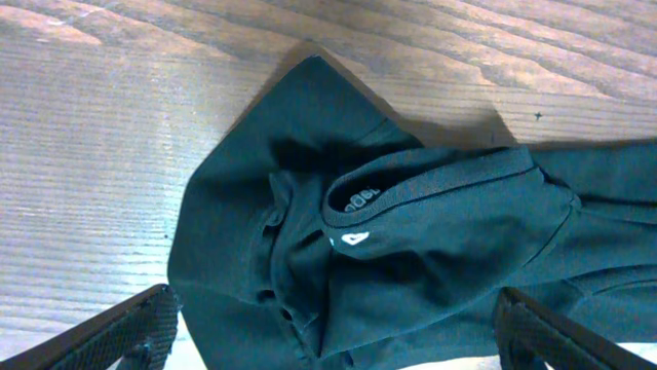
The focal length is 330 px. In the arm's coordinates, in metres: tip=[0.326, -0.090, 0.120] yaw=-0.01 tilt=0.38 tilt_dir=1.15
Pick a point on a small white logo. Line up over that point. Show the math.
Small white logo: pixel (353, 239)
Going straight down, the gripper lands at: (301, 222)
Gap right in the picture: about 0.031 m
Gap up in the picture: about -0.011 m
Picture right, in the arm's axes = (cos(yaw), sin(yaw)) = (cos(-0.01), sin(-0.01)) = (1.000, -0.010)
Picture up, in the arm's axes = (-sin(yaw), cos(yaw)) = (0.010, 1.000)
Move = gap right * picture right + gap up * picture up = 0.031 * (1.000, -0.010) + (-0.011) * (0.010, 1.000) = (0.031, -0.011) m
New position = tip + move = (0.326, -0.090) + (0.031, -0.011) = (0.357, -0.101) m
Distance to move = sqrt(0.031^2 + (-0.011)^2) = 0.033 m
Lined up before the move (within 0.02 m)? 0.033 >= 0.02, so no
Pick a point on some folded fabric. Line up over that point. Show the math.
Folded fabric: pixel (412, 236)
Going straight down, the gripper lands at: (301, 222)
Gap right in the picture: about 0.069 m
Gap up in the picture: about -0.010 m
Picture right, in the arm's axes = (cos(yaw), sin(yaw)) = (cos(-0.01), sin(-0.01)) = (1.000, -0.010)
Picture up, in the arm's axes = (-sin(yaw), cos(yaw)) = (0.010, 1.000)
Move = gap right * picture right + gap up * picture up = 0.069 * (1.000, -0.010) + (-0.010) * (0.010, 1.000) = (0.069, -0.011) m
New position = tip + move = (0.326, -0.090) + (0.069, -0.011) = (0.395, -0.101) m
Distance to move = sqrt(0.069^2 + (-0.011)^2) = 0.070 m
Lined up before the move (within 0.02 m)? 0.070 >= 0.02, so no
